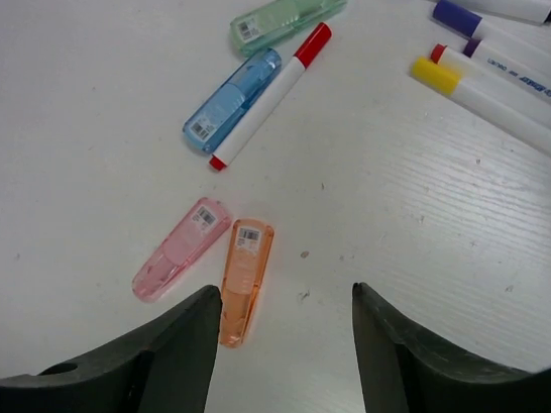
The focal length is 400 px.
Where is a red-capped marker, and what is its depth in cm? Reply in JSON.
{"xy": [301, 61], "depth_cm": 27.2}
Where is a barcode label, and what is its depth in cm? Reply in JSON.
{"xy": [249, 30], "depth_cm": 27.5}
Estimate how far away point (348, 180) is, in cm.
26.7
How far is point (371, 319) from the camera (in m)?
0.110
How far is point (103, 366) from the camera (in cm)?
7.5
